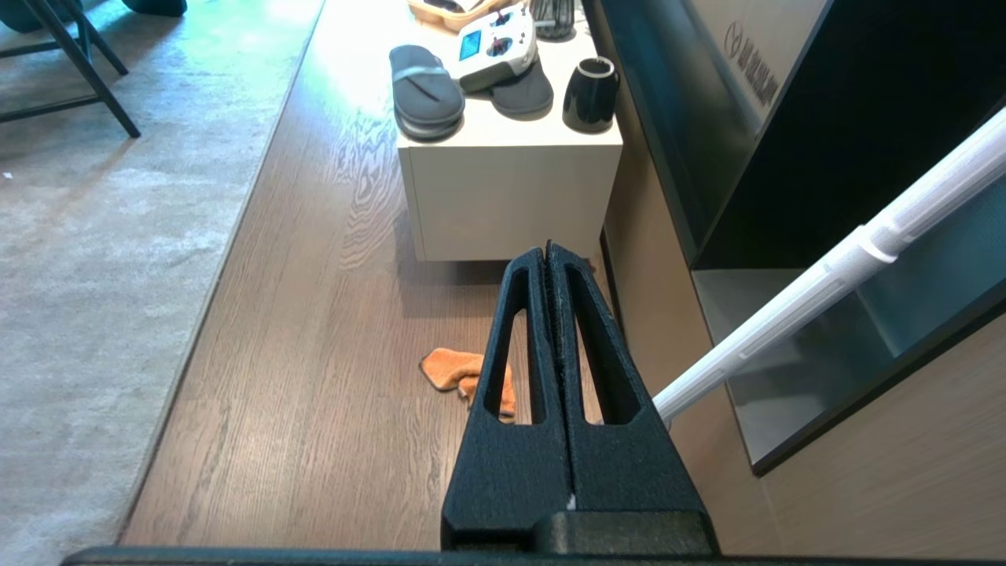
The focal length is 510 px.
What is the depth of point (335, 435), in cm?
94.4
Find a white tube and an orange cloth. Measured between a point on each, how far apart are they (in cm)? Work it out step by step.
White tube: pixel (972, 166), depth ≈ 34.9 cm
Orange cloth: pixel (452, 368), depth ≈ 102.0 cm
Offset in the image plane ≈ 50.1 cm
Depth offset = 102.0 − 34.9 = 67.1 cm
Straight-line distance = √(offset in the image plane² + depth offset²) = √(50.1² + 67.1²) = 83.7 cm
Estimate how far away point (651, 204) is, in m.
0.875
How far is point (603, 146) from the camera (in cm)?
85.1
